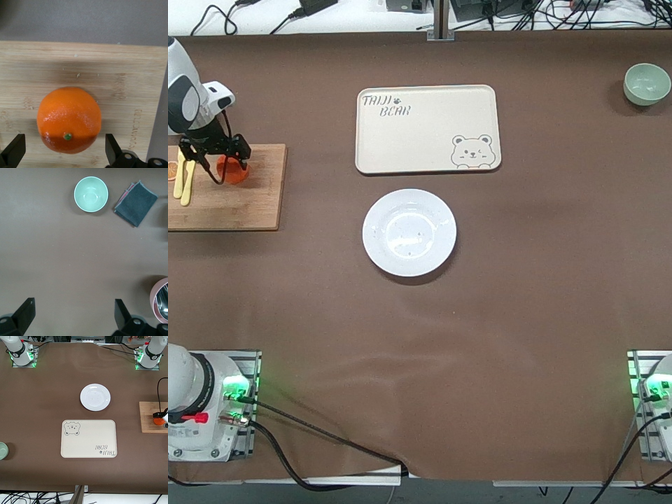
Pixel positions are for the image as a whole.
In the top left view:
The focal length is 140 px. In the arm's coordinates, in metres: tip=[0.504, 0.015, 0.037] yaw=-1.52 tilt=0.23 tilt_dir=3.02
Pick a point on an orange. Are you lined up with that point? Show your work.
Orange: at (68, 119)
Going straight down, the gripper lands at: (65, 136)
Offset right in the image ~ 0.006 m
Offset up in the image ~ 0.036 m
Image right, in the arm's axes = (cos(yaw), sin(yaw)) = (cos(-1.52), sin(-1.52)) = (0.051, -0.999)
Image up, in the arm's axes = (-sin(yaw), cos(yaw)) = (0.999, 0.051)
Move = offset right * image right + offset up * image up = 0.006 * (0.051, -0.999) + 0.036 * (0.999, 0.051) = (0.036, -0.004) m
Target = tip + move = (0.504, 0.015) + (0.036, -0.004) = (0.540, 0.011) m
Length of the move = sqrt(0.036**2 + (-0.004)**2) = 0.036 m
Lined up (within 0.02 m)? 0.036 >= 0.02, so no
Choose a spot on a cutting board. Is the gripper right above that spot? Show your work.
Cutting board: at (126, 87)
Going straight down, the gripper lands at: (65, 136)
Offset right in the image ~ 0.079 m
Offset up in the image ~ 0.050 m
Image right, in the arm's axes = (cos(yaw), sin(yaw)) = (cos(-1.52), sin(-1.52)) = (0.051, -0.999)
Image up, in the arm's axes = (-sin(yaw), cos(yaw)) = (0.999, 0.051)
Move = offset right * image right + offset up * image up = 0.079 * (0.051, -0.999) + 0.050 * (0.999, 0.051) = (0.054, -0.076) m
Target = tip + move = (0.504, 0.015) + (0.054, -0.076) = (0.558, -0.061) m
Length of the move = sqrt(0.054**2 + (-0.076)**2) = 0.093 m
Lined up (within 0.02 m)? 0.093 >= 0.02, so no
